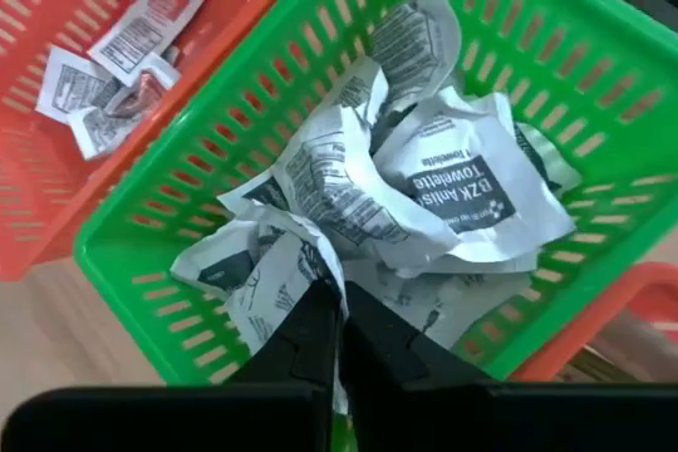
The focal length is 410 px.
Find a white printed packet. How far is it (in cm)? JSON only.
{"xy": [452, 161], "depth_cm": 11.1}
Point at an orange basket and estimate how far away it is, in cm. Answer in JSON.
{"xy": [20, 186], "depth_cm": 17.0}
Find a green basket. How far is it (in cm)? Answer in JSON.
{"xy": [591, 67], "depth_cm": 10.4}
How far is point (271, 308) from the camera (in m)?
0.118
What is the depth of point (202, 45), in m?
0.187
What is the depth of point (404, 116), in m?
0.121
